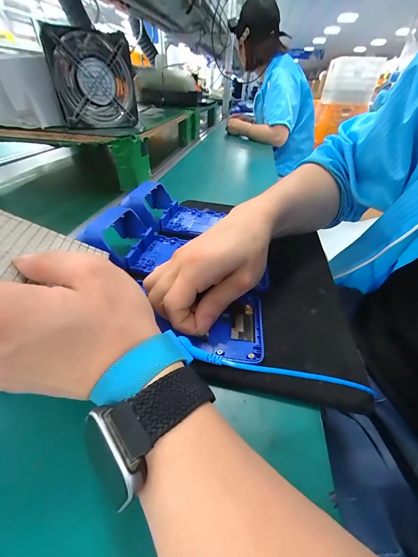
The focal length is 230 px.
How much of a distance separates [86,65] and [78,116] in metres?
0.088

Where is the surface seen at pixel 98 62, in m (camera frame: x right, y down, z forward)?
(-0.210, -0.411, 0.433)

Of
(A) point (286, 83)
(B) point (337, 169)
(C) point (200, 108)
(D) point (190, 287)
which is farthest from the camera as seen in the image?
(C) point (200, 108)

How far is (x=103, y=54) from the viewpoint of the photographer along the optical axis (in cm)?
44.3

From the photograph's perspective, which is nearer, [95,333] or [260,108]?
[95,333]

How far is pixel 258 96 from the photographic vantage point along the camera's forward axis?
1064 mm

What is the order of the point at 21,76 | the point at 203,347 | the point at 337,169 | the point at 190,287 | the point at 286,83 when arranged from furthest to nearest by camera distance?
the point at 286,83
the point at 21,76
the point at 337,169
the point at 203,347
the point at 190,287

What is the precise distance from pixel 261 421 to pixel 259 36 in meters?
1.365

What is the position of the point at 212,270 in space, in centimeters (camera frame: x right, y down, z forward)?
(0.3, -0.6, 17.4)

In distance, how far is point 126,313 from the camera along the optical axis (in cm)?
12.4

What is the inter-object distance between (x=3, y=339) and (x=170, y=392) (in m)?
0.075

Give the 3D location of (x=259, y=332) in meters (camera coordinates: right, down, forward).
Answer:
(0.047, 0.050, 0.210)

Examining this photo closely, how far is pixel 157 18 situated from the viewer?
111.3 centimetres

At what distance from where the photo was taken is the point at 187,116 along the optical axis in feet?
2.755

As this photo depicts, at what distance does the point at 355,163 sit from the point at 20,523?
776 millimetres

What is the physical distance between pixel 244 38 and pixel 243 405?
4.473ft

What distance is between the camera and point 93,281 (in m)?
0.120

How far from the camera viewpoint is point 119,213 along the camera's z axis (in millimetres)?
290

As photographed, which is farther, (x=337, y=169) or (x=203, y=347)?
(x=337, y=169)

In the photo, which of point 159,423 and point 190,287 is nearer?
point 159,423

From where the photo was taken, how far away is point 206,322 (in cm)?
19.1

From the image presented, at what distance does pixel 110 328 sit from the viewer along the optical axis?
115 millimetres

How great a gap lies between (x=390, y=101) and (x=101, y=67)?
0.497m
